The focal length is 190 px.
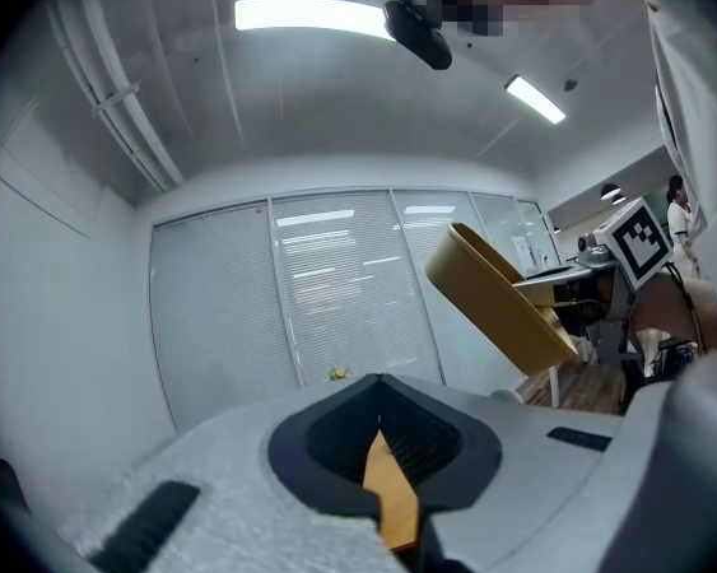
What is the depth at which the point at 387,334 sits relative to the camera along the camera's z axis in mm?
1453

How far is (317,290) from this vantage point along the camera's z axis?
1381mm

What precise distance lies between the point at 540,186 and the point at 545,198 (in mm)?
245

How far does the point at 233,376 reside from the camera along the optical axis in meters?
1.145

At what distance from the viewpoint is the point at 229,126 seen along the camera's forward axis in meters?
1.353

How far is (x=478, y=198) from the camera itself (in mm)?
1943

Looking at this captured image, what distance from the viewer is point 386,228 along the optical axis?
1585mm

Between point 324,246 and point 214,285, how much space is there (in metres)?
0.843

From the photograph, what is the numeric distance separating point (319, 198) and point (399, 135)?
126.6 cm

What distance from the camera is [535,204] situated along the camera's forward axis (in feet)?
7.837

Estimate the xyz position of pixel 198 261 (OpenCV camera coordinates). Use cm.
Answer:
(-116.5, -17.2, 118.8)

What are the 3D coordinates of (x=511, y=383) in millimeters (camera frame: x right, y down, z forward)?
(1748, 1160, 1701)

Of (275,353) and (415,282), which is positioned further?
(415,282)

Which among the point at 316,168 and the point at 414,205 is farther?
the point at 414,205

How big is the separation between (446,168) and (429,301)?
5.247 ft

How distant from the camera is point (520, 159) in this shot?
7.972 feet

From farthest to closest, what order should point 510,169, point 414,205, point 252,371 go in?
point 510,169 → point 414,205 → point 252,371

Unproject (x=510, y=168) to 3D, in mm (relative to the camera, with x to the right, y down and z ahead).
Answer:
(2456, -1957, 2291)

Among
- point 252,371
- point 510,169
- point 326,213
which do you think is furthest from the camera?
point 510,169

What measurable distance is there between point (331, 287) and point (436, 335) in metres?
0.963

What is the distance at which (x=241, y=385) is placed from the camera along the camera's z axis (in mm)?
1149

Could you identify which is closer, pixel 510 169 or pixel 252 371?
pixel 252 371

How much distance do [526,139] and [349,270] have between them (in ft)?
12.524
